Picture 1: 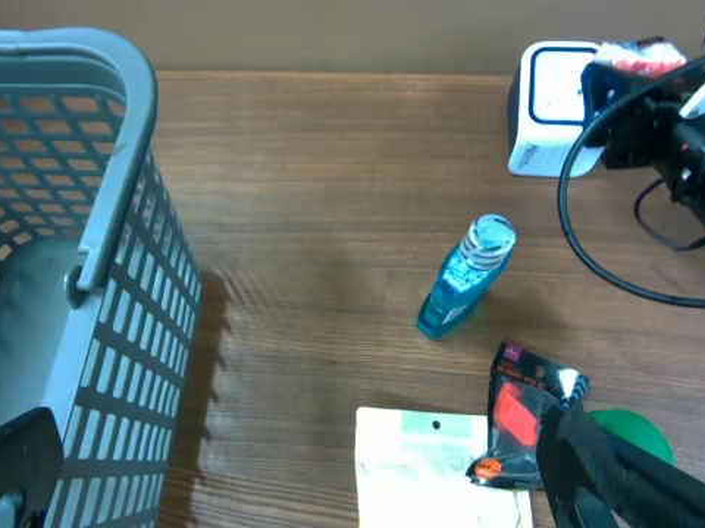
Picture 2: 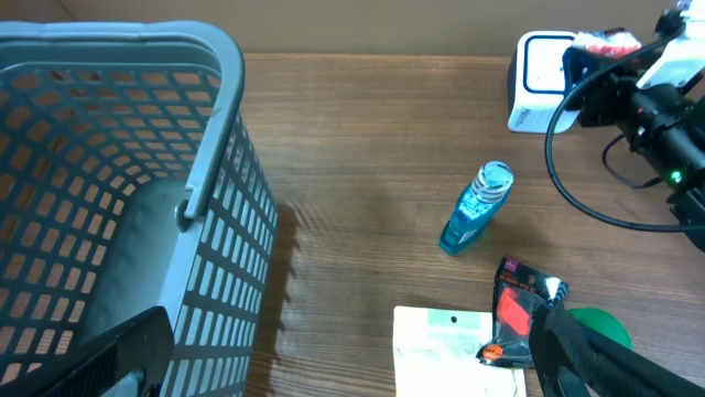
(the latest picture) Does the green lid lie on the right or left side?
right
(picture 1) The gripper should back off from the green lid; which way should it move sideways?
left
